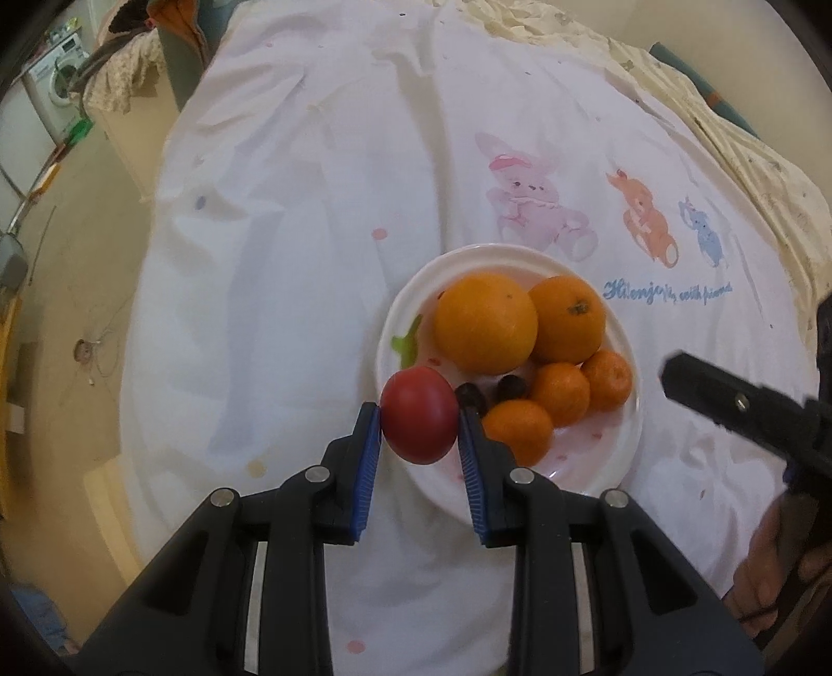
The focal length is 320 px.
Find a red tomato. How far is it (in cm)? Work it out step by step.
Pixel: (420, 409)
Edges: (419, 366), (419, 464)
Size in pixels = 464 - 366 = 98 px
Actual size ≈ 3.8 cm
Distance from the camera = focal length × actual size / size in pixels = 320 × 3.8 / 98 = 12.4 cm
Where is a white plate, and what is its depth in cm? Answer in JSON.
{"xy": [587, 458], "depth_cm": 19.2}
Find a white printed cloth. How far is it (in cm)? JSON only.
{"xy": [348, 142], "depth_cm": 23.8}
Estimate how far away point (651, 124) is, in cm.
42.8
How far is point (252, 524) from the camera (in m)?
0.061
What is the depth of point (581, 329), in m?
0.185
